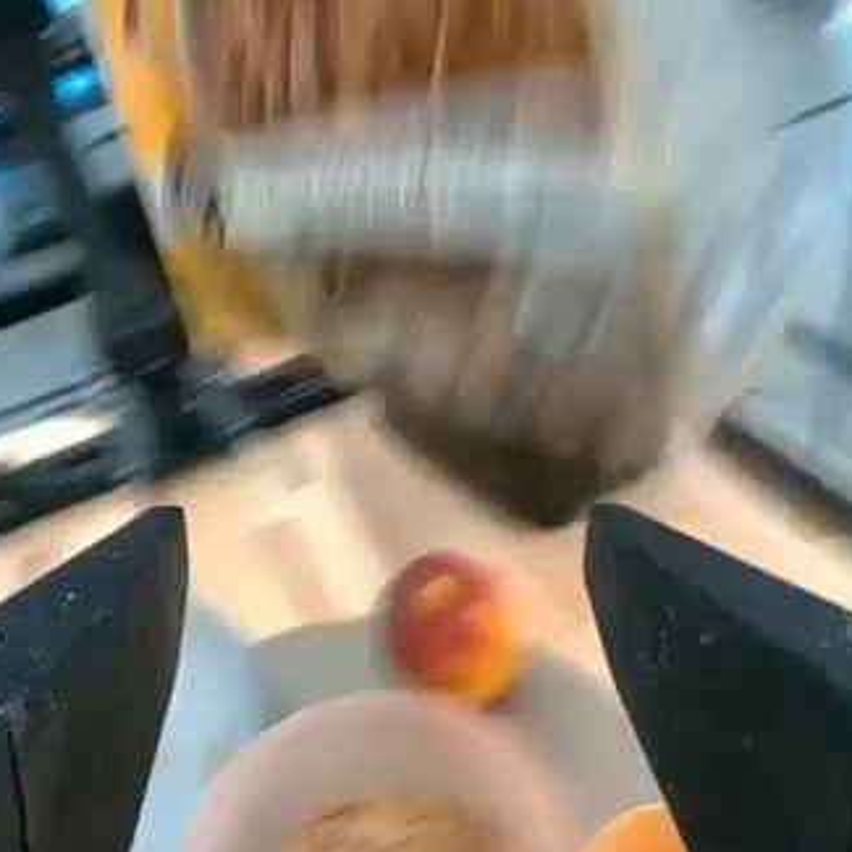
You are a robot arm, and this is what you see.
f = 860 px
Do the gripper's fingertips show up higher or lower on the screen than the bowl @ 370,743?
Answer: higher
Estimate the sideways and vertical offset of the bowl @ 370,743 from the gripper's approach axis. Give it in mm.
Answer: right: 16 mm, down: 261 mm
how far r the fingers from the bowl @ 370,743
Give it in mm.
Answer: 359 mm
